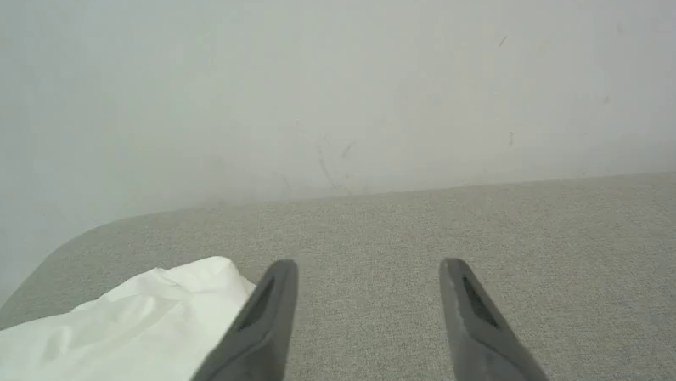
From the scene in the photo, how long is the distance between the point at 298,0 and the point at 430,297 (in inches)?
14.72

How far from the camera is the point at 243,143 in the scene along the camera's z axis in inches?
23.31

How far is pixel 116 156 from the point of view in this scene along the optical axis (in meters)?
0.607

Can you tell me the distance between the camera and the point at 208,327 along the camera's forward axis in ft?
0.834

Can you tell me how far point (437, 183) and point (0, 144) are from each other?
0.602 m

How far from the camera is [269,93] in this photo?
0.555 meters

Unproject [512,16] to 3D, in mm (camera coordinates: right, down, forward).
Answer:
(209, -209, 494)

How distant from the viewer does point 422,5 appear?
493 mm

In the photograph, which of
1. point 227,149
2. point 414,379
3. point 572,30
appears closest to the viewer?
point 414,379

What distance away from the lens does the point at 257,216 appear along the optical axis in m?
0.446

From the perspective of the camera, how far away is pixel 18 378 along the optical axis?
22.2 centimetres

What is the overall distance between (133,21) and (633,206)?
579 mm

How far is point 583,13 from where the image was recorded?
19.19 inches

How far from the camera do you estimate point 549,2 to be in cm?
48.3

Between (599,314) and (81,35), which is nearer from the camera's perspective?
(599,314)

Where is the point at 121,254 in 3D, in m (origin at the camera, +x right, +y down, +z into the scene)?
(-0.206, 0.062, 0.419)

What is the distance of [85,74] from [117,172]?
0.137m

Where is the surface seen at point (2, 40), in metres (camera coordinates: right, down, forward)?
(-0.395, -0.177, 0.531)

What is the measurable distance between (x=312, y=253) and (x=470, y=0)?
35.2 cm

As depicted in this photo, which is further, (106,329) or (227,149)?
(227,149)

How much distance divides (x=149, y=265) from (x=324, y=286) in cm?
17.3

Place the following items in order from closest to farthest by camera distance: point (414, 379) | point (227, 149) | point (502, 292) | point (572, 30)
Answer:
point (414, 379)
point (502, 292)
point (572, 30)
point (227, 149)
